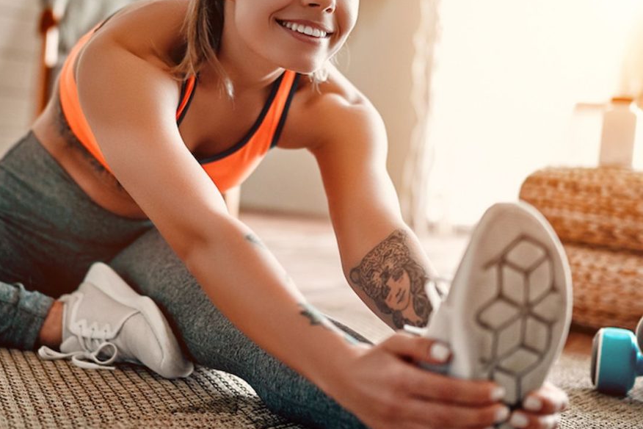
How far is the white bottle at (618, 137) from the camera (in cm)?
182.5
